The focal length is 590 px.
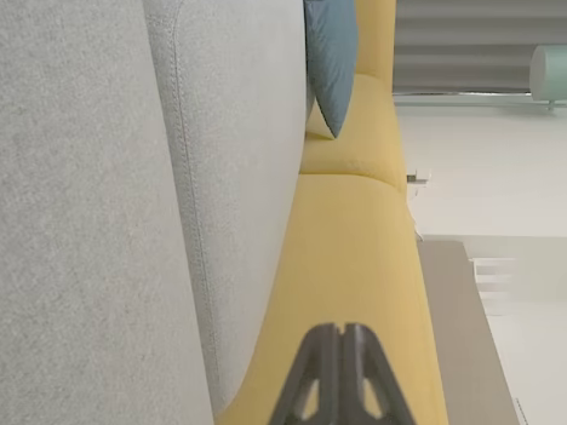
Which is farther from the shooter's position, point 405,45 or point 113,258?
point 405,45

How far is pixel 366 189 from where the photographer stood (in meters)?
1.67

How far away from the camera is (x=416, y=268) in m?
1.37

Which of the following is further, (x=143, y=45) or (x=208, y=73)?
(x=208, y=73)

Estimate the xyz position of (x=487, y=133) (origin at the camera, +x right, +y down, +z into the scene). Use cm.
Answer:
(107.6, -41.4, 311.2)

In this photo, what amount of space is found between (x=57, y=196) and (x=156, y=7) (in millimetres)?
390

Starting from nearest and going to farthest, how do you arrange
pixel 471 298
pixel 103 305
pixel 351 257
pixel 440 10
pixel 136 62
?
1. pixel 103 305
2. pixel 136 62
3. pixel 351 257
4. pixel 471 298
5. pixel 440 10

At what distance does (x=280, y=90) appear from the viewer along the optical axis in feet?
3.49

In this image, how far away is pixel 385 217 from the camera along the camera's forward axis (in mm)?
1523

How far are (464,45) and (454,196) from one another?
5.654 ft

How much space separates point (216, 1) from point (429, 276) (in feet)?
4.33

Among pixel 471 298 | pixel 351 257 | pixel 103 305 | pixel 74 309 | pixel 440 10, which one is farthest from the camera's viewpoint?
pixel 440 10

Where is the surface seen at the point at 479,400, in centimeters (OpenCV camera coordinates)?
(46.0, 44.1, 131.8)

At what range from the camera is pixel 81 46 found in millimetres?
291

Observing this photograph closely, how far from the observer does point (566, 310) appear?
2097mm

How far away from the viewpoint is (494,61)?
3.75 m

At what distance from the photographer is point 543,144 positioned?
9.579 ft

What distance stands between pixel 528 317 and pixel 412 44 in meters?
2.20

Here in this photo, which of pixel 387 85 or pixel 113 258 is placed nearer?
pixel 113 258

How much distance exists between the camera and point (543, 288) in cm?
212.2

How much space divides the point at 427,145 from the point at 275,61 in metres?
2.06

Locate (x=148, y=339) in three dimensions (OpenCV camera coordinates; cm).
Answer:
(-8.0, 7.6, 35.1)

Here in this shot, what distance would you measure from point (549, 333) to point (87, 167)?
6.637 feet
